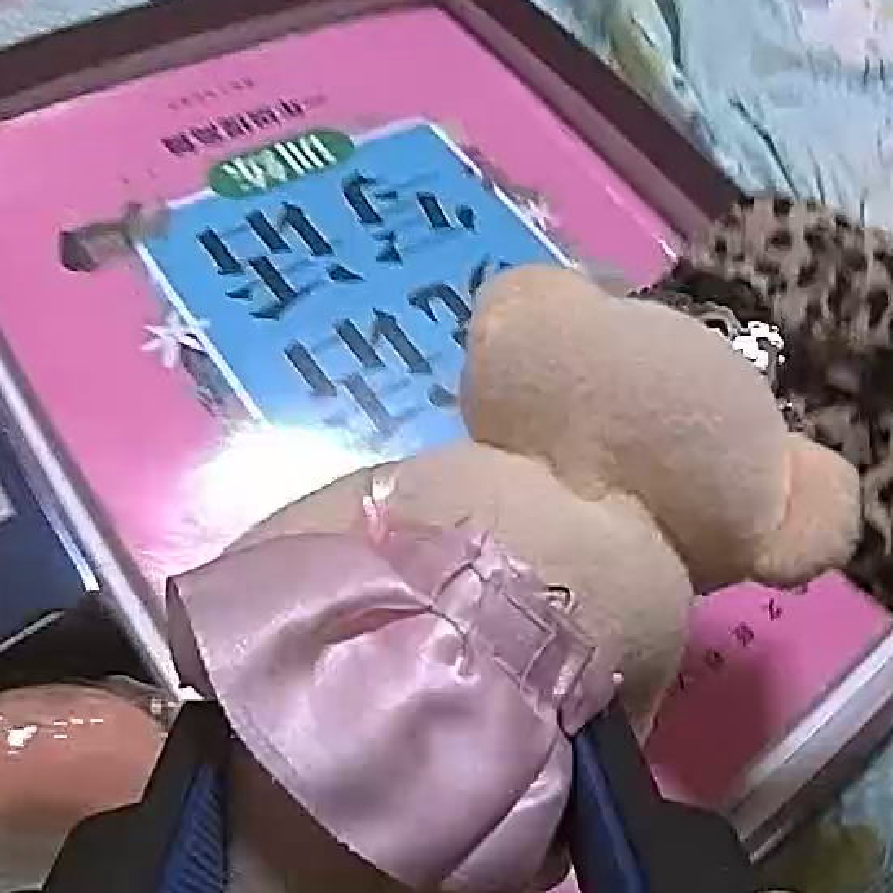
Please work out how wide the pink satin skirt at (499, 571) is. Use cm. About 4.7 centimetres.
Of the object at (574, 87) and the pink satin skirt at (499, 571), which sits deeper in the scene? The object at (574, 87).
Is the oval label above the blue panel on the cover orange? No, it is green.
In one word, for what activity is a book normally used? Reading
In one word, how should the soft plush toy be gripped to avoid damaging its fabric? Gently
